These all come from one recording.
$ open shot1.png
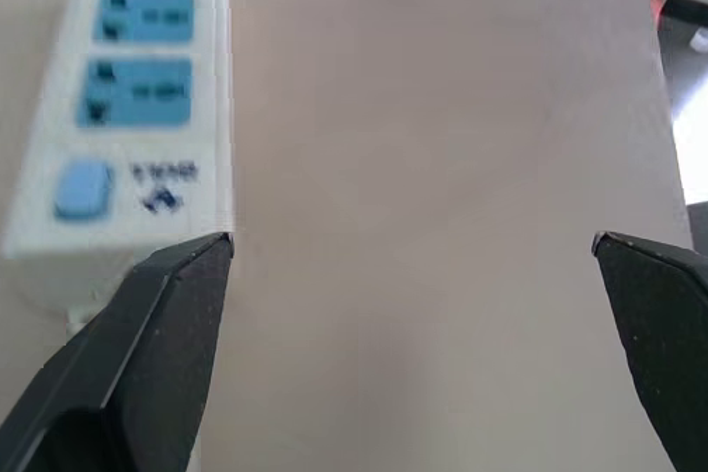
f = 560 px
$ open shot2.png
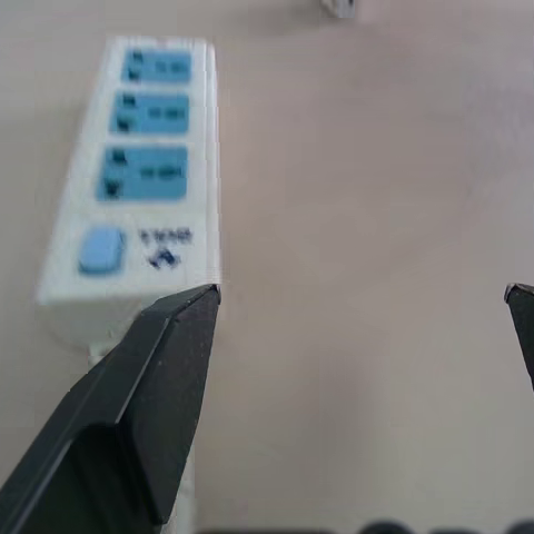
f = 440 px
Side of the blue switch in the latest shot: left.
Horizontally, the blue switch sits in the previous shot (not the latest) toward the left.
